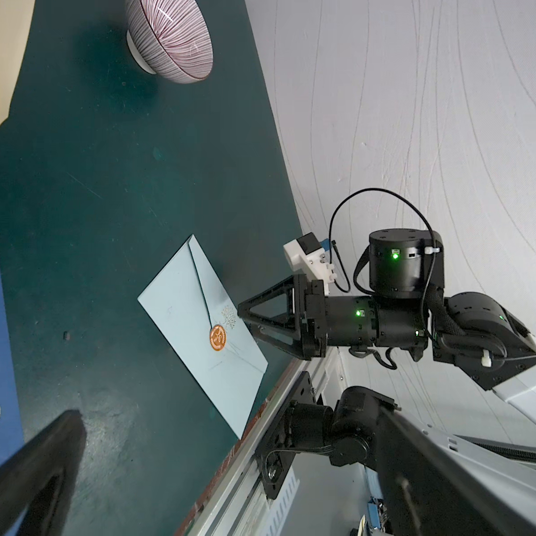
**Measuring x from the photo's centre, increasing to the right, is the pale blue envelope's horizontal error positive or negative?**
negative

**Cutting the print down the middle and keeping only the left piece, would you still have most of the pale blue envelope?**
yes

